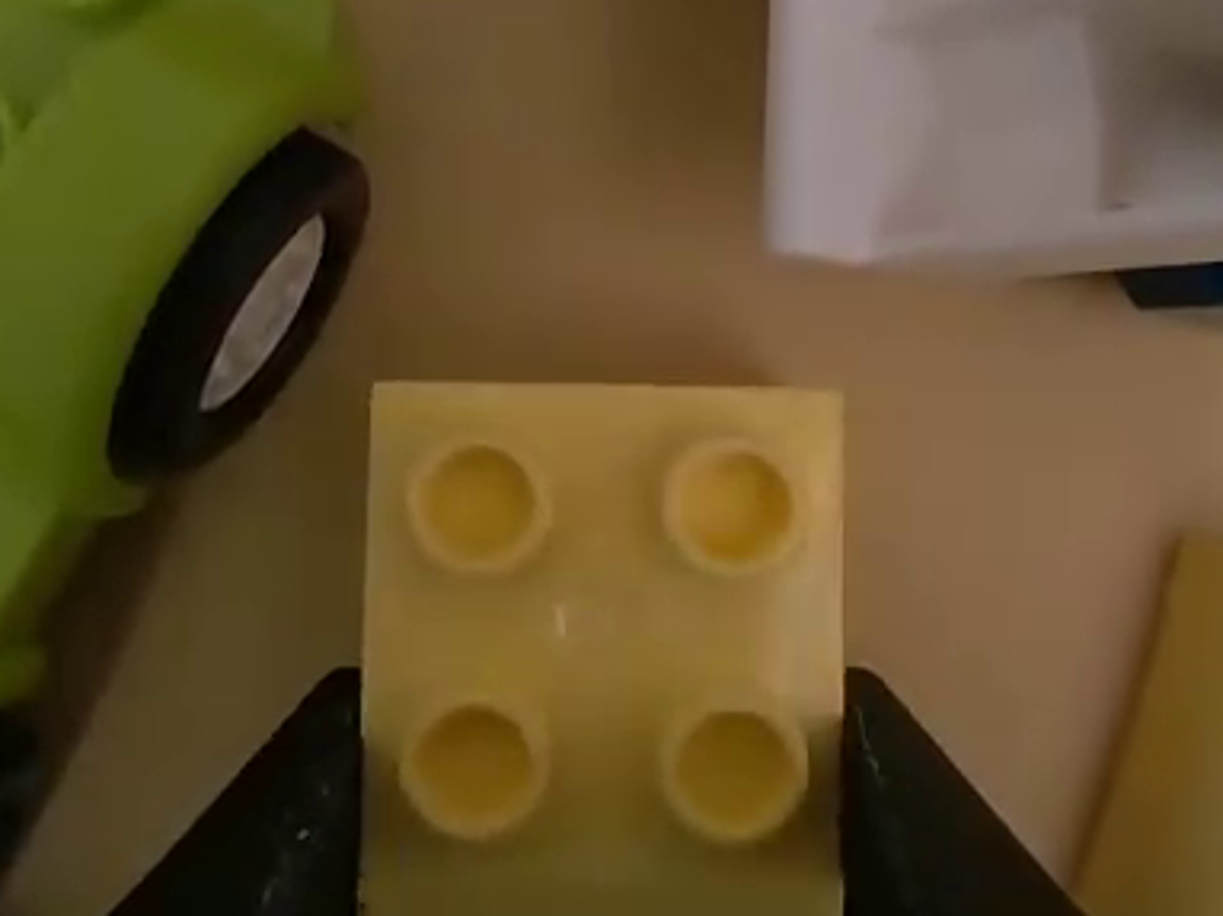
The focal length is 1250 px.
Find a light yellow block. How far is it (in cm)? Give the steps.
Pixel: (605, 566)
Edge pixels: (365, 710), (841, 710)
Size in the image = 841 - 365 = 476 px
Actual size ≈ 3.2 cm
Distance = focal length * actual size / size in the image = 1250 * 3.2 / 476 = 8.4 cm
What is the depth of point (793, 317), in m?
0.105
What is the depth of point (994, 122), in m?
0.076
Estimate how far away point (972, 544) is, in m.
0.102
